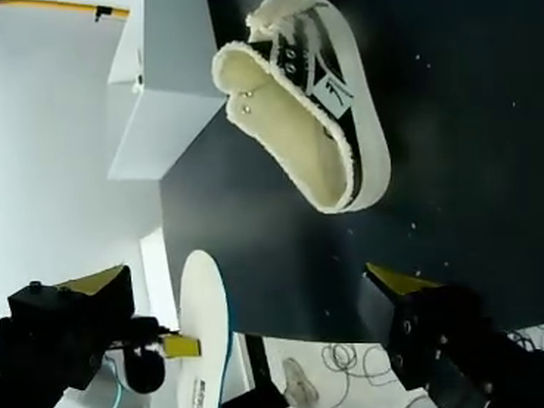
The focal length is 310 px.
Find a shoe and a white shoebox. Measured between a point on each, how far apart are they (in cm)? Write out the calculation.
Shoe: pixel (294, 81), depth ≈ 23.5 cm
White shoebox: pixel (162, 99), depth ≈ 45.7 cm
Difference across the image ≈ 17.0 cm
Depth difference = 45.7 − 23.5 = 22.2 cm
Distance = √(difference across the image² + depth difference²) = √(17.0² + 22.2²) = 28.0 cm
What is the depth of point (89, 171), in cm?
147.4
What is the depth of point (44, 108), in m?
1.425
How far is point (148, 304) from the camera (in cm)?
141.4
